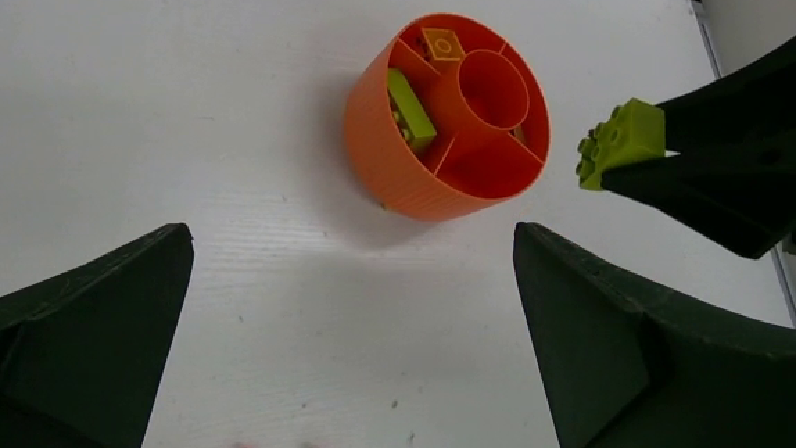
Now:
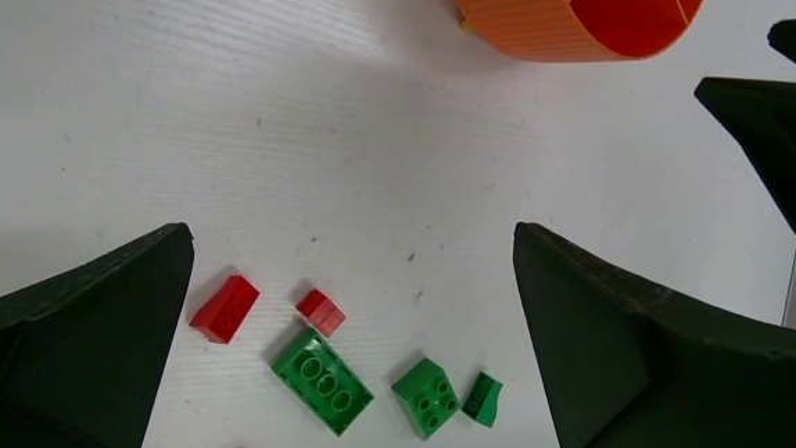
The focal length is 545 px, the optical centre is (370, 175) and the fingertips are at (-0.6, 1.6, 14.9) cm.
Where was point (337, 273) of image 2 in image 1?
[331, 431]
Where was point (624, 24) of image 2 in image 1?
[492, 177]
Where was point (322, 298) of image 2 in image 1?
out of view
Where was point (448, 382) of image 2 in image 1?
out of view
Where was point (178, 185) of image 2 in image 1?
[184, 382]
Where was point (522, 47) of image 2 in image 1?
[430, 212]
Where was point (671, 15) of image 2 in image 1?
[528, 160]
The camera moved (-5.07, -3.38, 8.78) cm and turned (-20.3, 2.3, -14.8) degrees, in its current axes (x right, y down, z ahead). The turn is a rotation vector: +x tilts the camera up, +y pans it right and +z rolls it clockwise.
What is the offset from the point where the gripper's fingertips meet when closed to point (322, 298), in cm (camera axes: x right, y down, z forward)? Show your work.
In image 1: out of view, so can't triangulate
Depth ≈ 30.5 cm
Right of the camera = (x − centre x) × depth / focal length = (322 − 370) × 30.5 / 545 = -2.7 cm
Down from the camera = (y − centre y) × depth / focal length = (298 − 175) × 30.5 / 545 = 6.9 cm
From the fingertips = (right, down, depth) − fingertips = (-2.7, 6.9, 30.5) − (-0.6, 1.6, 14.9) = (-2.1, 5.3, 15.6) cm
Between the fingers? no
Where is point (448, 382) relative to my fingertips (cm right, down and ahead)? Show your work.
In image 1: out of view, so can't triangulate
Depth ≈ 35.2 cm
Right of the camera = (x − centre x) × depth / focal length = (448 − 370) × 35.2 / 545 = 5.0 cm
Down from the camera = (y − centre y) × depth / focal length = (382 − 175) × 35.2 / 545 = 13.4 cm
From the fingertips = (right, down, depth) − fingertips = (5.0, 13.4, 35.2) − (-0.6, 1.6, 14.9) = (5.6, 11.8, 20.3) cm
Between the fingers? no
